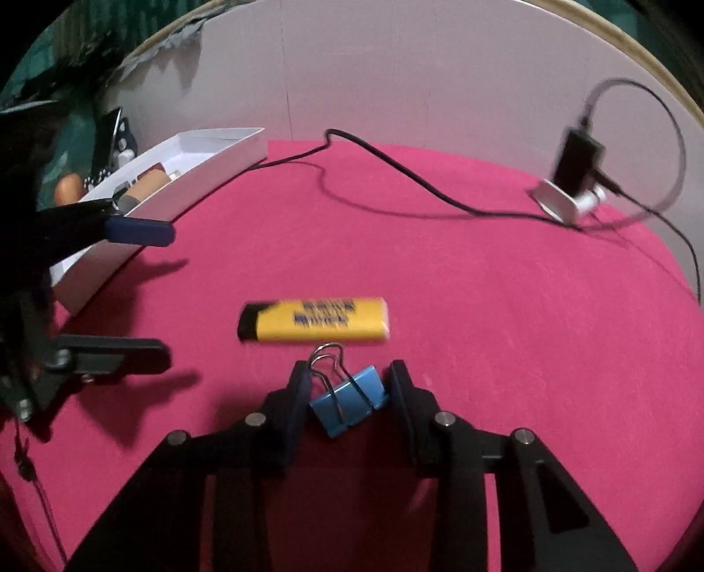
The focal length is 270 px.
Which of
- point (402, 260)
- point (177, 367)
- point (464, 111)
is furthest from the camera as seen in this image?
point (464, 111)

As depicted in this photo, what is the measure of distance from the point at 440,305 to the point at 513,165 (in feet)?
0.90

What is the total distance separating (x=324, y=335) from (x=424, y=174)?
215 millimetres

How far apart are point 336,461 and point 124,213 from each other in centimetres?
29.6

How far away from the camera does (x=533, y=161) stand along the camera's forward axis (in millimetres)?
262

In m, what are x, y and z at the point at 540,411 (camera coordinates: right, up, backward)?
(0.099, -0.059, -0.106)

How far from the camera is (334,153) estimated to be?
302 millimetres

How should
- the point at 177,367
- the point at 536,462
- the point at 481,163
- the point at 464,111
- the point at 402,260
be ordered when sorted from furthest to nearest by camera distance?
the point at 481,163
the point at 464,111
the point at 402,260
the point at 177,367
the point at 536,462

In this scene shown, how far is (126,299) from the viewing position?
0.17 metres

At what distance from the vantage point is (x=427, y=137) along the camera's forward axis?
299mm

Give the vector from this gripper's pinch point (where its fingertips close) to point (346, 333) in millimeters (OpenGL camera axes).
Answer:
(-2, 19, -3)

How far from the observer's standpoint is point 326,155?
0.30m

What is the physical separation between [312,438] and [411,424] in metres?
0.05

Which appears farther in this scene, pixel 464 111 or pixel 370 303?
pixel 464 111

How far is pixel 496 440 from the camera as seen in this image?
0.07 metres

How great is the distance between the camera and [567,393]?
0.11 meters

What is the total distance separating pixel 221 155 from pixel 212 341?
20.9 centimetres

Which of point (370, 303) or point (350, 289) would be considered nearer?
point (370, 303)

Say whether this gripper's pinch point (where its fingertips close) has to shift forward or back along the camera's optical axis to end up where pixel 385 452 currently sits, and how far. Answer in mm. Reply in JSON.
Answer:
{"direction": "back", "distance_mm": 24}

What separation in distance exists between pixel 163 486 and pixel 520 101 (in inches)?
16.45

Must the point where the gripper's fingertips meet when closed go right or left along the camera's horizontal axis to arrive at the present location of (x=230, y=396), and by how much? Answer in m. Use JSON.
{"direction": "left", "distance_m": 0.062}

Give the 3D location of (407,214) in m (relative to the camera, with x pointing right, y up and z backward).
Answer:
(0.048, 0.068, -0.212)

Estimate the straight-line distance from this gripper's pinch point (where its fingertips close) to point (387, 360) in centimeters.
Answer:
1.9

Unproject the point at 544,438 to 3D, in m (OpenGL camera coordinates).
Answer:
(0.098, -0.071, -0.096)

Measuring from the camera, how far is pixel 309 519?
0.281ft

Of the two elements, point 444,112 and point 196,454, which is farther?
point 444,112

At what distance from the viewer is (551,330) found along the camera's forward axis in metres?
0.14
